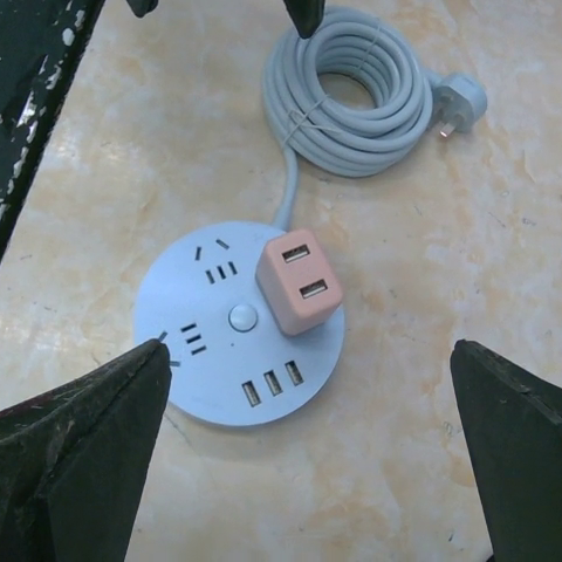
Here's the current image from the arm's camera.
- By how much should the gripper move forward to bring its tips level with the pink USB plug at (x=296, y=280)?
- Approx. 6.5 centimeters
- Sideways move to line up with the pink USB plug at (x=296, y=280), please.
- 0.9 centimeters to the left
